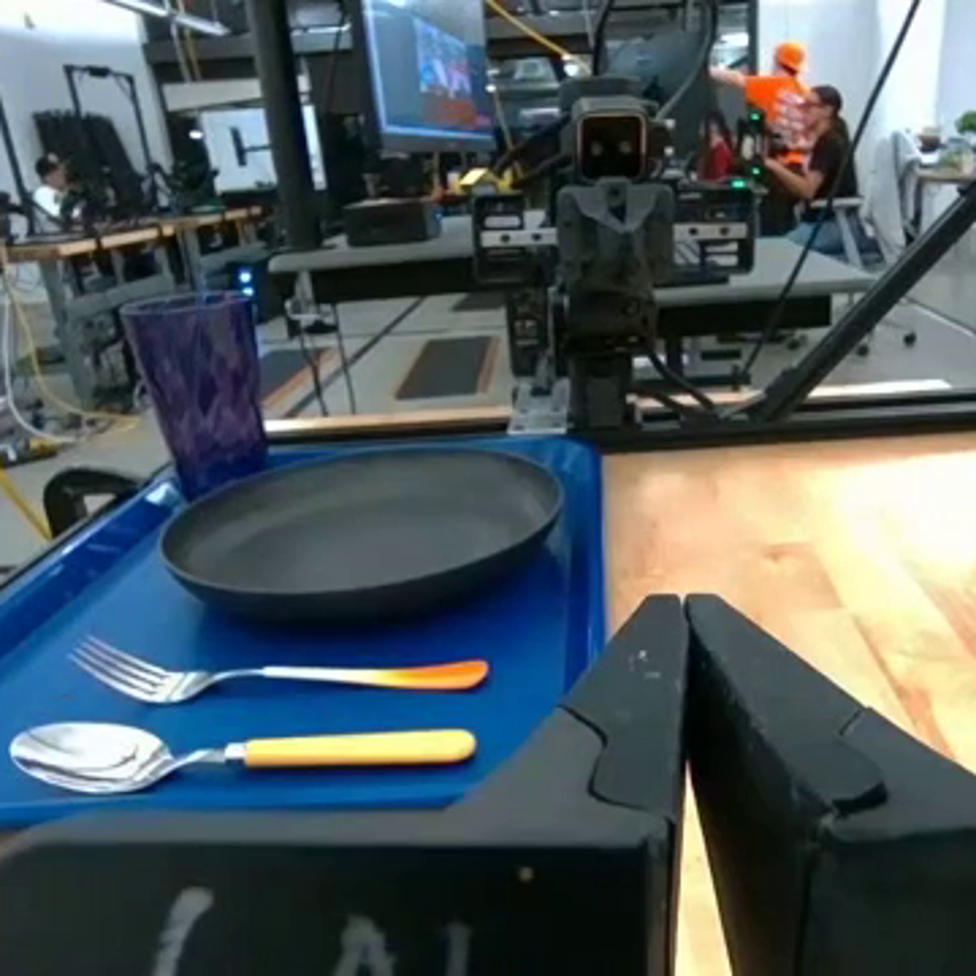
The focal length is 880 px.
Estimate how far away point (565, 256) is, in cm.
55.2
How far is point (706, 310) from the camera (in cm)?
97.3
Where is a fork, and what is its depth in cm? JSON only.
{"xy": [155, 687], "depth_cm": 44.3}
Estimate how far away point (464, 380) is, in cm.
415.1
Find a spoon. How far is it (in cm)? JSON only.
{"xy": [90, 757], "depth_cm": 37.6}
